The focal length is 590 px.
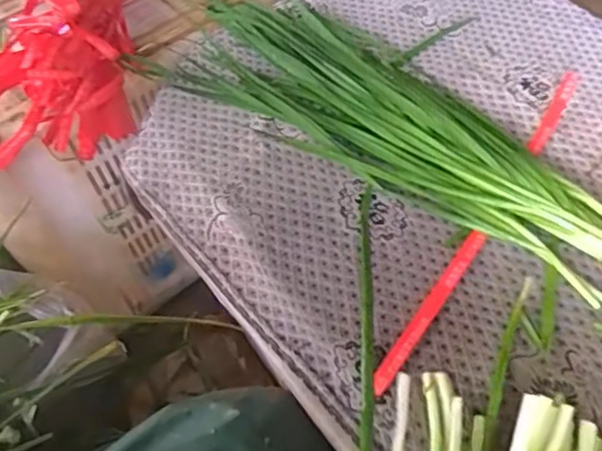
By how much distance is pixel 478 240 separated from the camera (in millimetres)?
468

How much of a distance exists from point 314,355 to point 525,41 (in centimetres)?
40.1

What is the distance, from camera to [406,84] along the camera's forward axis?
53.7 cm

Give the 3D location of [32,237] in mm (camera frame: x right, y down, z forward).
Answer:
(-301, 13, 669)

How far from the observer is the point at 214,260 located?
19.32 inches

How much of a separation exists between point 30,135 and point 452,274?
409 mm

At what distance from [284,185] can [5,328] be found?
317mm

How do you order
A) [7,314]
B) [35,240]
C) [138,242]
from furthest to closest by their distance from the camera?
[138,242] > [35,240] > [7,314]

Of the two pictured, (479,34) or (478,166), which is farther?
(479,34)

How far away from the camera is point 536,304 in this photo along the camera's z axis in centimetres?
44.1

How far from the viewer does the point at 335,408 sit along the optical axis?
42.7 cm

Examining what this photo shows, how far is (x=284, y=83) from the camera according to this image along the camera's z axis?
1.869 ft

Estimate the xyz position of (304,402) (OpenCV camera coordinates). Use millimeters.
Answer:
(3, 128, 436)

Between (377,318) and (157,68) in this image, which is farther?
(157,68)

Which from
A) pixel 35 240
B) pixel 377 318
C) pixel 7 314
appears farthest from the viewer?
pixel 35 240

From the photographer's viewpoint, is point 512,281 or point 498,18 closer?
point 512,281

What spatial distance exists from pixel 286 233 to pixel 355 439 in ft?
0.54

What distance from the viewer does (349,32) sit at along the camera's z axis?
61.5 centimetres

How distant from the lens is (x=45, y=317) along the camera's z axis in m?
0.61

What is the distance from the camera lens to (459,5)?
0.64 meters

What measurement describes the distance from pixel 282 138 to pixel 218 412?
0.24 metres

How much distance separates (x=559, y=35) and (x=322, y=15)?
0.25 meters

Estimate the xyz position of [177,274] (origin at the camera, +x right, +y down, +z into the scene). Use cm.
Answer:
(-18.1, 7.0, 87.3)
